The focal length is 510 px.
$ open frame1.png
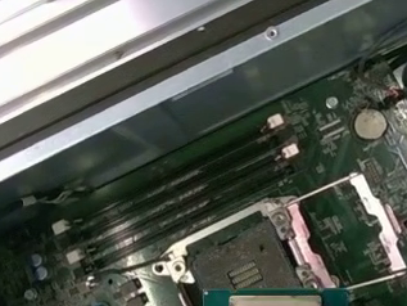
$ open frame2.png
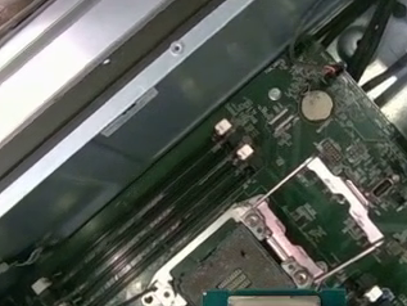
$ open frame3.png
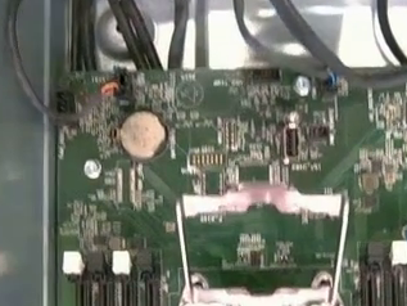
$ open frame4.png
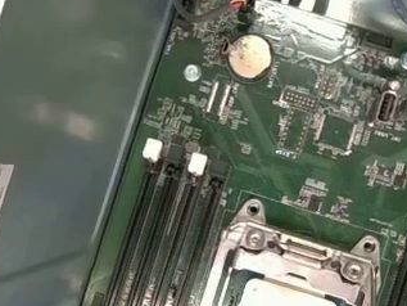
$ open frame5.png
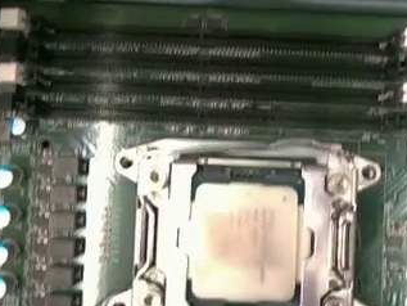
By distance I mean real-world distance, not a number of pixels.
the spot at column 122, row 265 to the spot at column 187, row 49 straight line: 0.087 metres
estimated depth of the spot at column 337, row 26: 0.198 metres
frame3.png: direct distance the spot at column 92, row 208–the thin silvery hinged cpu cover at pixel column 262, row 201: 0.076 metres
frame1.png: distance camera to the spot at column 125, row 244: 0.328 metres
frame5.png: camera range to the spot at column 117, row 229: 0.198 metres
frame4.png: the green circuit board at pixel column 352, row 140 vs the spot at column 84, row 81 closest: the spot at column 84, row 81
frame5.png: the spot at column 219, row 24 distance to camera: 0.202 metres
